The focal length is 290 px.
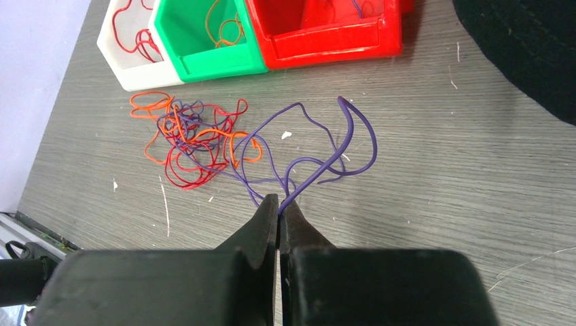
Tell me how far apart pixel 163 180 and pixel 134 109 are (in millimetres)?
143

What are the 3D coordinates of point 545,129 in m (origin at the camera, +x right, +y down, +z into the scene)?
(0.162, -0.023, 0.181)

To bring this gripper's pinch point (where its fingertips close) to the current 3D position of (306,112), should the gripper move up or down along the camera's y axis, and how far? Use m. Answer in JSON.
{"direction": "up", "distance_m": 0.069}

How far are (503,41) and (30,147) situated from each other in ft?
2.794

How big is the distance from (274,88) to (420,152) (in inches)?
6.20

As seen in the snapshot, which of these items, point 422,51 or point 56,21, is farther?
point 56,21

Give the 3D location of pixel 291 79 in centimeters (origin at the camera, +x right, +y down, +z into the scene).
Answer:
(0.7, -8.7, 29.3)

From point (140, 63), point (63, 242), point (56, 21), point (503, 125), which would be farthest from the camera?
point (56, 21)

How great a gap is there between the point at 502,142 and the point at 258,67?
0.671ft

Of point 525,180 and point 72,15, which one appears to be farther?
point 72,15

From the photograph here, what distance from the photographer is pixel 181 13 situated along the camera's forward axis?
32.0 cm

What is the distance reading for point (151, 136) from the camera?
39.6cm

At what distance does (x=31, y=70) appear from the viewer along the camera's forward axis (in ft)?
2.104

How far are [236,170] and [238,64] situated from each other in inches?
4.15

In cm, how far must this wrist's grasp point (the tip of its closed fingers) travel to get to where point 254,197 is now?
12.9

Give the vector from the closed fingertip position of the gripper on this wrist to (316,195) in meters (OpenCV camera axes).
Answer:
(0.030, 0.006, 0.100)

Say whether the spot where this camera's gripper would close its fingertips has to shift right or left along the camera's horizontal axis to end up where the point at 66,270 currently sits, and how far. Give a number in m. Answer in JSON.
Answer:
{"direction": "left", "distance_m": 0.022}

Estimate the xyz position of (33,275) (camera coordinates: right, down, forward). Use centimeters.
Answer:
(-35.2, 15.2, 40.7)

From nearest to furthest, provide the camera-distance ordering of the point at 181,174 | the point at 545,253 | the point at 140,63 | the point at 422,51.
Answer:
the point at 545,253
the point at 422,51
the point at 181,174
the point at 140,63

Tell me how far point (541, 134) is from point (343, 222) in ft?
0.461

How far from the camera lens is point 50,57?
66.6cm

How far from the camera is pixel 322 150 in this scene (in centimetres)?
25.7

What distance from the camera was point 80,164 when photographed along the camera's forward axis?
483 mm

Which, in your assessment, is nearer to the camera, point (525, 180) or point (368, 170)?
point (525, 180)

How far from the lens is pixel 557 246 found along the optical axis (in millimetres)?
165

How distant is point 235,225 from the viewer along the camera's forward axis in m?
0.287

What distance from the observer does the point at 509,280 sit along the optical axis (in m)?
0.172
